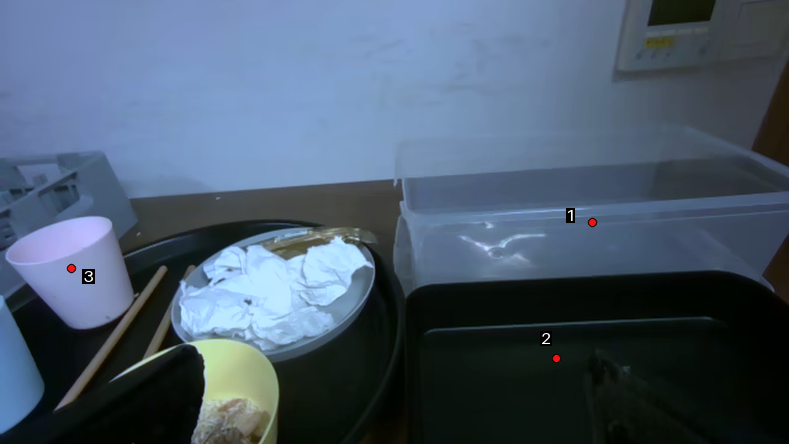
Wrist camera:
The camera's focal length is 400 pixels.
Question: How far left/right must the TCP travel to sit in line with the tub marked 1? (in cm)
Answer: 14.8 centimeters right

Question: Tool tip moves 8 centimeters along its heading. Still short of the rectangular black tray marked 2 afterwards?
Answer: yes

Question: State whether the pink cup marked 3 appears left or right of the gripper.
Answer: left

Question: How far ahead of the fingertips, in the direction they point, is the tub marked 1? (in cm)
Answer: 19.9 centimeters

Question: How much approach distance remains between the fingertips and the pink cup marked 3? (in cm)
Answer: 20.7 centimeters

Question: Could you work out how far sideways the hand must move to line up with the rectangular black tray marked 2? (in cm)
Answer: 12.4 centimeters right

